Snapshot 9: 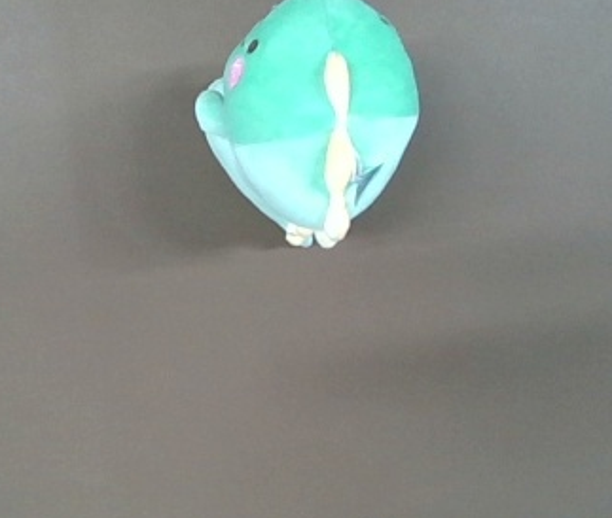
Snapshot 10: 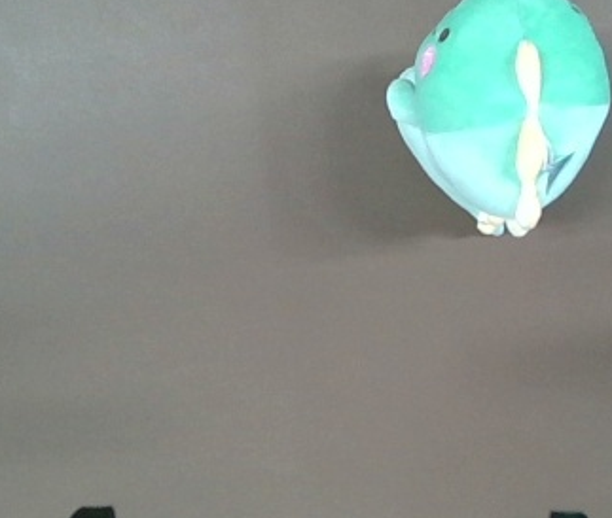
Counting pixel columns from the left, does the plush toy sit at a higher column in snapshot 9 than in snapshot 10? no
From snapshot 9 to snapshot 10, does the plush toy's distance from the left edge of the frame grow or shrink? grow
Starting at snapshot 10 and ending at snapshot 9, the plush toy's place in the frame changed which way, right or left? left
